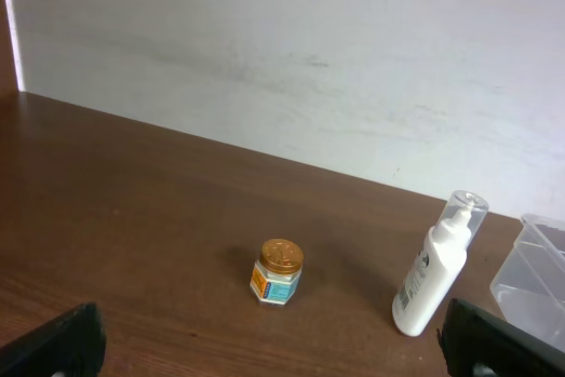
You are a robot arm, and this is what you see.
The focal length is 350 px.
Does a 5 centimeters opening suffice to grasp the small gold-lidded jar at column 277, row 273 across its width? yes
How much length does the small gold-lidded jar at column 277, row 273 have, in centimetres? 5.8
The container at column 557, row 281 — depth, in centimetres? 30.7
